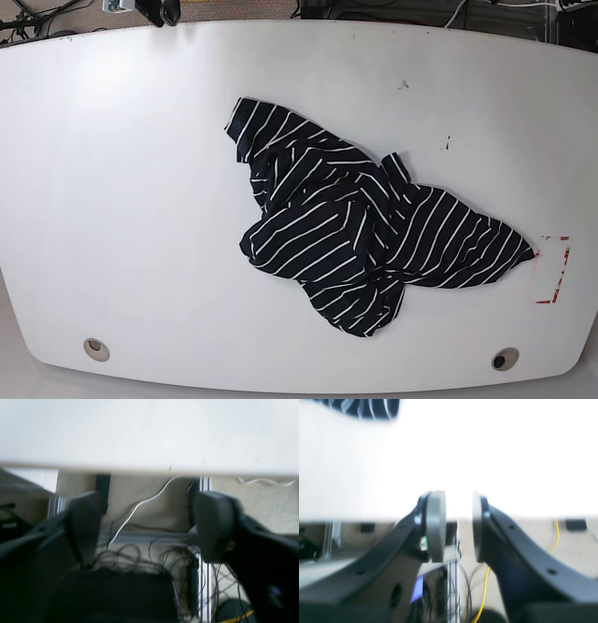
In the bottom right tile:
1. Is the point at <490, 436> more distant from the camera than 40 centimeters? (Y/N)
N
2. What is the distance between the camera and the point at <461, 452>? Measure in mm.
201 millimeters
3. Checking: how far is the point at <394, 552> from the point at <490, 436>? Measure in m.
0.178 meters
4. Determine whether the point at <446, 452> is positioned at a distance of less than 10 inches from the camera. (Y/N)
Y
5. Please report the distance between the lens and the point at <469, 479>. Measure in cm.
19.5 centimeters
